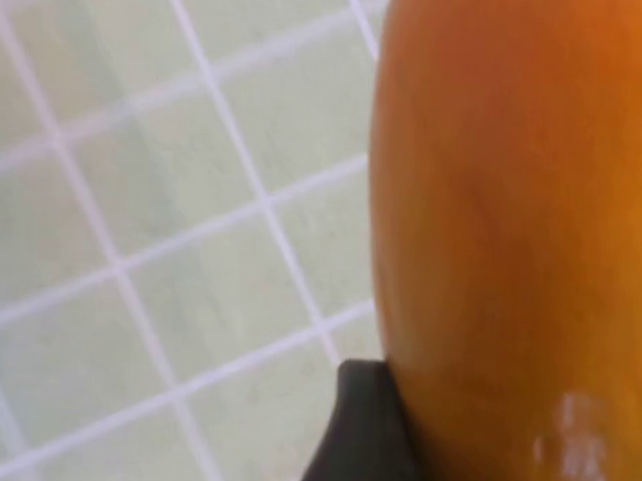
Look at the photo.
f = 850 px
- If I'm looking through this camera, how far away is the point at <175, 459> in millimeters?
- 251 mm.
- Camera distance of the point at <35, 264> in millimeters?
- 247 mm.
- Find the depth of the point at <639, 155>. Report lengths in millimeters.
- 73 mm.
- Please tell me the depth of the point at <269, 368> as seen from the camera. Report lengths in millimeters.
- 253 mm.
